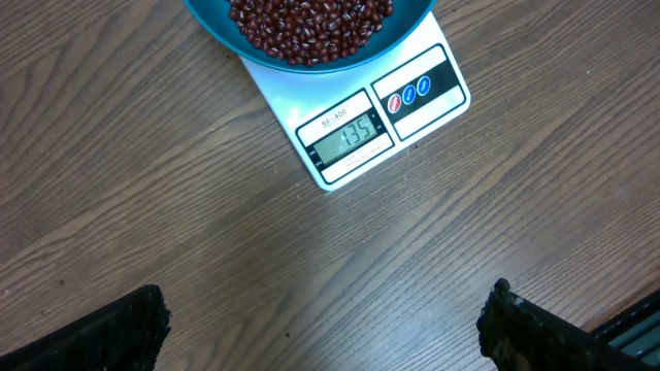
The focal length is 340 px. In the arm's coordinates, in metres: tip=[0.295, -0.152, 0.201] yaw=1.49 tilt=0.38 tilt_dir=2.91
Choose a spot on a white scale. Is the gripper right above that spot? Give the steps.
White scale: at (356, 112)
Going straight down, the gripper lands at: (315, 204)
Offset right in the picture ~ 0.033 m
Offset up in the picture ~ 0.080 m
Picture right, in the arm's axes = (cos(yaw), sin(yaw)) = (cos(1.49), sin(1.49)) = (0.081, 0.997)
Picture up, in the arm's axes = (-sin(yaw), cos(yaw)) = (-0.997, 0.081)
Move = offset right * picture right + offset up * picture up = 0.033 * (0.081, 0.997) + 0.080 * (-0.997, 0.081) = (-0.077, 0.039) m
New position = tip + move = (0.295, -0.152) + (-0.077, 0.039) = (0.218, -0.113) m
Distance to move = sqrt((-0.077)**2 + 0.039**2) = 0.086 m
Lined up (within 0.02 m)? 0.086 >= 0.02, so no
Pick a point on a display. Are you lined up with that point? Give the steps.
Display: at (356, 133)
Going straight down, the gripper lands at: (315, 204)
Offset right in the picture ~ 0.033 m
Offset up in the picture ~ 0.064 m
Picture right, in the arm's axes = (cos(yaw), sin(yaw)) = (cos(1.49), sin(1.49)) = (0.081, 0.997)
Picture up, in the arm's axes = (-sin(yaw), cos(yaw)) = (-0.997, 0.081)
Move = offset right * picture right + offset up * picture up = 0.033 * (0.081, 0.997) + 0.064 * (-0.997, 0.081) = (-0.061, 0.038) m
New position = tip + move = (0.295, -0.152) + (-0.061, 0.038) = (0.234, -0.114) m
Distance to move = sqrt((-0.061)**2 + 0.038**2) = 0.072 m
Lined up (within 0.02 m)? 0.072 >= 0.02, so no
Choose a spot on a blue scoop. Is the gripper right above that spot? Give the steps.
Blue scoop: at (408, 21)
Going straight down, the gripper lands at: (315, 204)
Offset right in the picture ~ 0.057 m
Offset up in the picture ~ 0.129 m
Picture right, in the arm's axes = (cos(yaw), sin(yaw)) = (cos(1.49), sin(1.49)) = (0.081, 0.997)
Picture up, in the arm's axes = (-sin(yaw), cos(yaw)) = (-0.997, 0.081)
Move = offset right * picture right + offset up * picture up = 0.057 * (0.081, 0.997) + 0.129 * (-0.997, 0.081) = (-0.124, 0.067) m
New position = tip + move = (0.295, -0.152) + (-0.124, 0.067) = (0.171, -0.085) m
Distance to move = sqrt((-0.124)**2 + 0.067**2) = 0.141 m
Lined up (within 0.02 m)? 0.141 >= 0.02, so no
